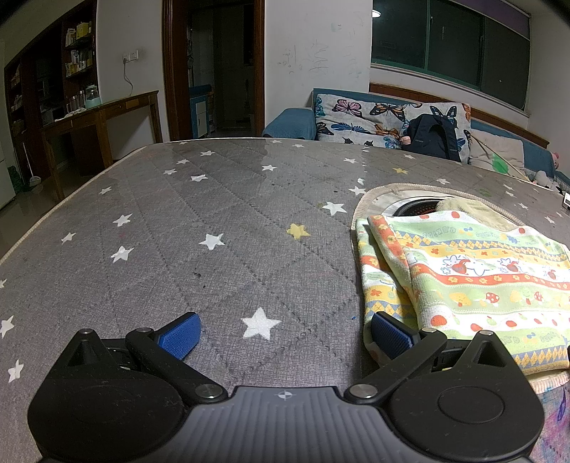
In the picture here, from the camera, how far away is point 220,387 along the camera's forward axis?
0.204 feet

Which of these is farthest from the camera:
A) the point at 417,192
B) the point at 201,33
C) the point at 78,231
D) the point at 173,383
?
the point at 201,33

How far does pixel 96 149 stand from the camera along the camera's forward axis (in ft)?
6.290

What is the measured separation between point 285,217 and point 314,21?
1.857 meters

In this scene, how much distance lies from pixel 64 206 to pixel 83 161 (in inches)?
103.11

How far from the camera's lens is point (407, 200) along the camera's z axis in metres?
0.290

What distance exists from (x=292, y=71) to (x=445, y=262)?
1878mm

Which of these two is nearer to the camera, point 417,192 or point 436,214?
point 436,214

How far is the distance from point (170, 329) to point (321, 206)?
20.2cm

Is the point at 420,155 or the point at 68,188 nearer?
the point at 420,155

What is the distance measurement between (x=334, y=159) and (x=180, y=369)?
1.256 feet

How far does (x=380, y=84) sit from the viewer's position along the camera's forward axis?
4.984 ft

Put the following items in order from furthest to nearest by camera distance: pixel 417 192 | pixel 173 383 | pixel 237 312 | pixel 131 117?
pixel 131 117
pixel 417 192
pixel 237 312
pixel 173 383

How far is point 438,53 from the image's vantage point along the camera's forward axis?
170.5 cm

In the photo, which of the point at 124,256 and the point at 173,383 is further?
the point at 124,256

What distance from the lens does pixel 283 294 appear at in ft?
0.572

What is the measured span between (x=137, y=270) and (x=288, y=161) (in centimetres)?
27.2

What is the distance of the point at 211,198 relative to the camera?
285 mm

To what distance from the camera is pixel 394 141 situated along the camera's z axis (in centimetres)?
143.2

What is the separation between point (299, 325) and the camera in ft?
0.502

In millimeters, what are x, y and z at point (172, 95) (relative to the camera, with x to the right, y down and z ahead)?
(-915, -1229, 1728)

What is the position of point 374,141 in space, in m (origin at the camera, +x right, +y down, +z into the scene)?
(0.525, -0.647, 1.449)

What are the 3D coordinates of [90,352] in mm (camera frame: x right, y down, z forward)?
(-75, 40, 75)
